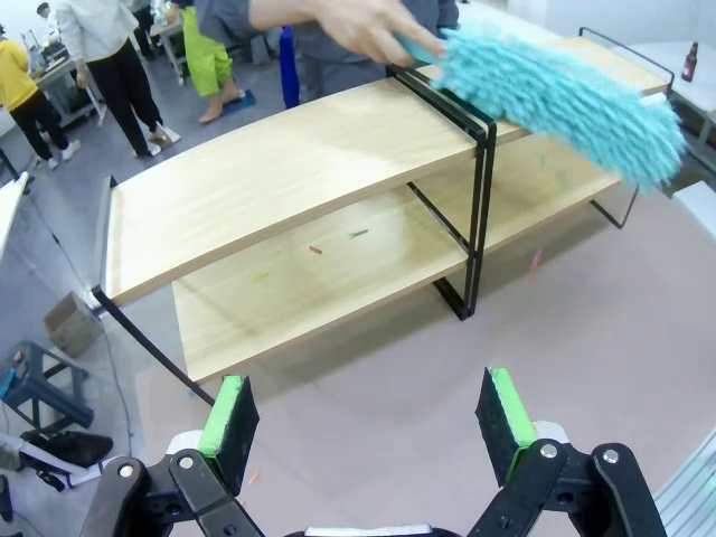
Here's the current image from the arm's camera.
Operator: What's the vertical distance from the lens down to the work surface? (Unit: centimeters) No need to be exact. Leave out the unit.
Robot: 59
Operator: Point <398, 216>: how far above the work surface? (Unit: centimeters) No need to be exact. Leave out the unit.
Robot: 15
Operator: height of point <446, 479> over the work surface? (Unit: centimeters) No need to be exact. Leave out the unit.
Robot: 0
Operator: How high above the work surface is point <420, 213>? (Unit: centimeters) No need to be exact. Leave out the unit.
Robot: 15
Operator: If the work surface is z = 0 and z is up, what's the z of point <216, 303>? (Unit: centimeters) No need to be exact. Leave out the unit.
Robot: 16
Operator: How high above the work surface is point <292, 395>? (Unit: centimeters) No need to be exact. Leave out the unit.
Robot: 0
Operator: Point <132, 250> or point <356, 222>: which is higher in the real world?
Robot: point <132, 250>
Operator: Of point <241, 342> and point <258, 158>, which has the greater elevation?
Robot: point <258, 158>
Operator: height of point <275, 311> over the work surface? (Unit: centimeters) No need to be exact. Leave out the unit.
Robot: 16
